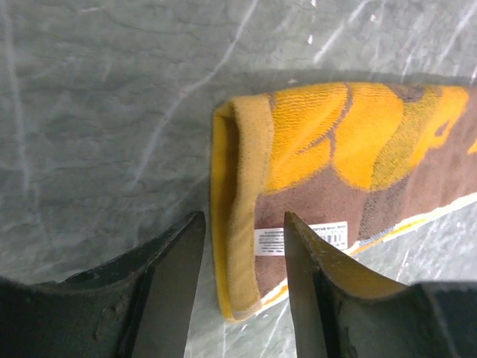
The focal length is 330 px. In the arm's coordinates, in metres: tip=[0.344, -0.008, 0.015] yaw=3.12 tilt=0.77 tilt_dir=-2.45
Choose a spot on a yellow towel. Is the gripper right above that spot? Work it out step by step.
Yellow towel: pixel (370, 157)
Where the gripper would land: (240, 215)
Error right in the image ≈ 0.097 m
Error up in the image ≈ 0.008 m
Image right, in the arm's axes = (cos(yaw), sin(yaw)) = (cos(3.12), sin(3.12)) = (-1.000, 0.022)
Image up, in the arm's axes = (-sin(yaw), cos(yaw)) = (-0.022, -1.000)
Move = error right × image right + error up × image up = 0.097 × (-1.000, 0.022) + 0.008 × (-0.022, -1.000) = (-0.097, -0.006) m
Target = tip + move = (0.344, -0.008) + (-0.097, -0.006) = (0.247, -0.014) m
Length of the move = √((-0.097)² + (-0.006)²) = 0.097 m
Lined up (within 0.02 m)? 0.097 ≥ 0.02, so no
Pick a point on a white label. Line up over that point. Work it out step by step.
White label: pixel (330, 231)
Where the gripper would land: (240, 215)
Error right in the image ≈ 0.070 m
Error up in the image ≈ -0.036 m
Image right, in the arm's axes = (cos(yaw), sin(yaw)) = (cos(3.12), sin(3.12)) = (-1.000, 0.022)
Image up, in the arm's axes = (-sin(yaw), cos(yaw)) = (-0.022, -1.000)
Move = error right × image right + error up × image up = 0.070 × (-1.000, 0.022) + (-0.036) × (-0.022, -1.000) = (-0.069, 0.038) m
Target = tip + move = (0.344, -0.008) + (-0.069, 0.038) = (0.275, 0.030) m
Length of the move = √((-0.069)² + 0.038²) = 0.079 m
Lined up already (within 0.02 m)? 0.079 ≥ 0.02, so no
